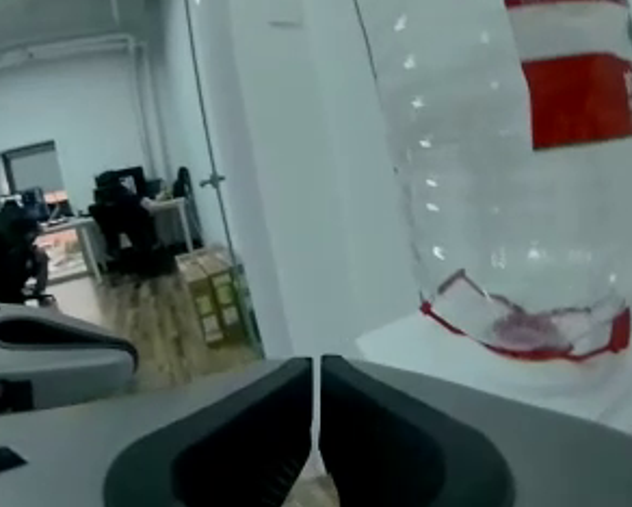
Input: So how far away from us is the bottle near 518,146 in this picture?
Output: 18 centimeters
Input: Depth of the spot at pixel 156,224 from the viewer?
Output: 364 centimeters
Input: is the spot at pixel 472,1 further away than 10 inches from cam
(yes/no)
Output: No
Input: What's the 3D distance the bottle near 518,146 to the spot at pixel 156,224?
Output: 400 centimeters
